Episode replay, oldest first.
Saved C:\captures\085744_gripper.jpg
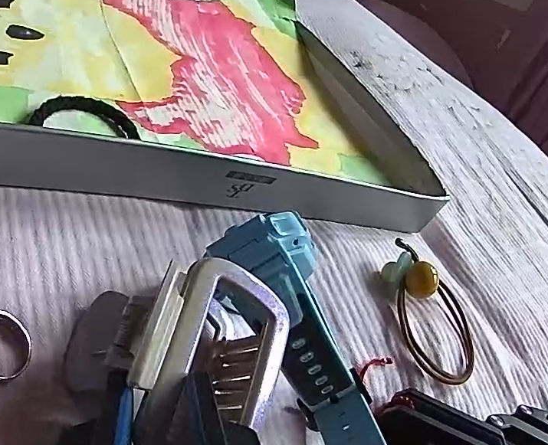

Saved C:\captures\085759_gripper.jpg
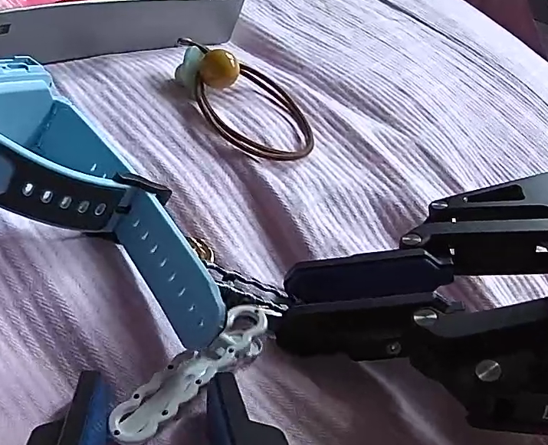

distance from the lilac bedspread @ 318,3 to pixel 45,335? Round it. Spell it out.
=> thirty-two centimetres
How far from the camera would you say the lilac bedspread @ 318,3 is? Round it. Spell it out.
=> thirty-four centimetres
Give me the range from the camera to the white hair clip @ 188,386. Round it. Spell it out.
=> eleven centimetres
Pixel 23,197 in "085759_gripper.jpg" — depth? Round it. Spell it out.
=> eleven centimetres
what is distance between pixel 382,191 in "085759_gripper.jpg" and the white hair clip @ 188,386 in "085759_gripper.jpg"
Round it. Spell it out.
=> thirteen centimetres
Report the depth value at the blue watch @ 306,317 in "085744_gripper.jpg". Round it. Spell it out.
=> fifteen centimetres
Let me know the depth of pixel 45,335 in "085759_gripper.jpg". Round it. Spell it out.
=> ten centimetres
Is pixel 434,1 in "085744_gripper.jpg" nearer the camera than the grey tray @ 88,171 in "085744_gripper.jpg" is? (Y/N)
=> N
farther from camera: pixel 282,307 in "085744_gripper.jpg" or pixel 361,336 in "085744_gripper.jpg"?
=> pixel 361,336 in "085744_gripper.jpg"
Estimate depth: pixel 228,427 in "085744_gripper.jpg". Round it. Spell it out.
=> nine centimetres
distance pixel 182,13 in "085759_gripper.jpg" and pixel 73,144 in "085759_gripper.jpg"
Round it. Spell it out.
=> twelve centimetres
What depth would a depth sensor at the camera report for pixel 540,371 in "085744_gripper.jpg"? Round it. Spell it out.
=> twenty-five centimetres
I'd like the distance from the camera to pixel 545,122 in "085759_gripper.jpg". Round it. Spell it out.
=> thirty-one centimetres
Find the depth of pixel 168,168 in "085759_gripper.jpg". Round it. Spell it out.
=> seventeen centimetres
